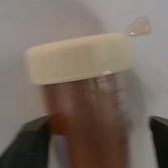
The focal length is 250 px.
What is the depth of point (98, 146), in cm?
9.3
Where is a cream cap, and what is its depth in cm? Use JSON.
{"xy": [78, 57], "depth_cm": 8.1}
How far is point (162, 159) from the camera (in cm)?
9.1
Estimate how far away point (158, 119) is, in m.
0.098
